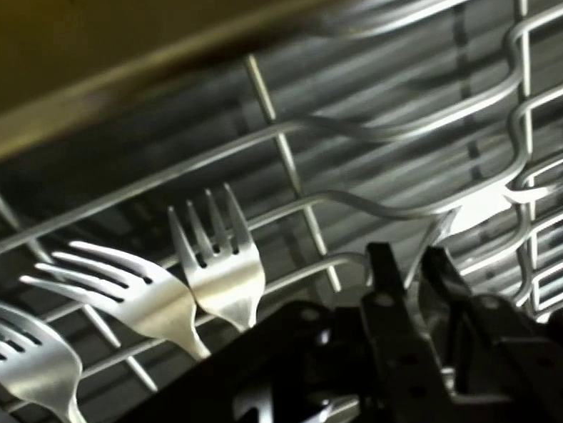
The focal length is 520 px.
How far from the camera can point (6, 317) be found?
0.577ft

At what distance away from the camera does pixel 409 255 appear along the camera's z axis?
229 mm

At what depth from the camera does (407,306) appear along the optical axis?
0.126 metres

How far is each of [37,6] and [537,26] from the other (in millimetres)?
174

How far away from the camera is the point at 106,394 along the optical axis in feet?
0.713

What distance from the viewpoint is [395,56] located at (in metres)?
0.182

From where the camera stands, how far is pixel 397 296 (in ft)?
0.415

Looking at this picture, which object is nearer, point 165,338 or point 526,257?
point 165,338

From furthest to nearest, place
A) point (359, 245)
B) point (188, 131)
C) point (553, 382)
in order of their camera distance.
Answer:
point (359, 245)
point (188, 131)
point (553, 382)

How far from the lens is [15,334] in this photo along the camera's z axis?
0.587 ft

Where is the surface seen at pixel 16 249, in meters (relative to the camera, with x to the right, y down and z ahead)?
(-0.083, 0.012, 0.169)

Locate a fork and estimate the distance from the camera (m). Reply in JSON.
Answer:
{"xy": [155, 311], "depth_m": 0.189}

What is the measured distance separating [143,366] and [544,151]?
18.9 centimetres

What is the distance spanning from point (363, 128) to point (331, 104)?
0.015 meters

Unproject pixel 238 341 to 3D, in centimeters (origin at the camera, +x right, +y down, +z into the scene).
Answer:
(-0.9, 2.7, 11.0)

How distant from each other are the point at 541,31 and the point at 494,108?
31mm

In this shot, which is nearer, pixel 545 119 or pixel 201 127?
pixel 201 127

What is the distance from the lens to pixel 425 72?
0.617ft
